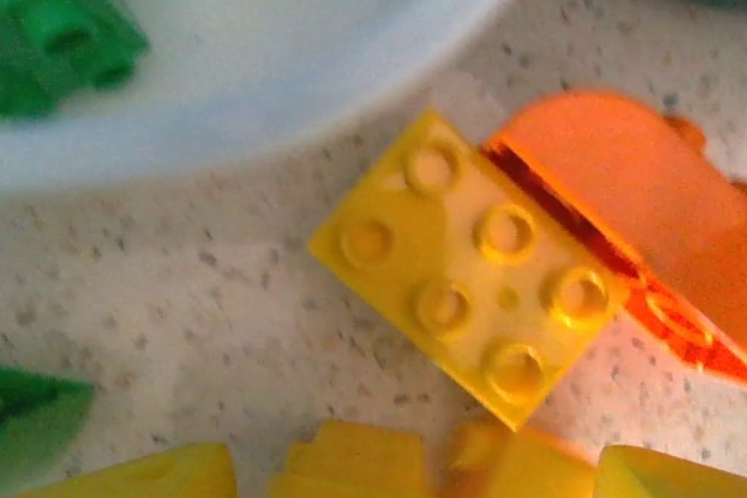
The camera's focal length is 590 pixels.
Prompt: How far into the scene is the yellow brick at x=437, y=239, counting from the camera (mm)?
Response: 97 mm

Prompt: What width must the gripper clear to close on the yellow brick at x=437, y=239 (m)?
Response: 0.031 m

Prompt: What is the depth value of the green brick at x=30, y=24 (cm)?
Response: 8.0 cm

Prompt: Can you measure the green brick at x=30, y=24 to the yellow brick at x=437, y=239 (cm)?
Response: 6.6 cm

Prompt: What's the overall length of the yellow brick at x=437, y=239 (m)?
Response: 0.047 m

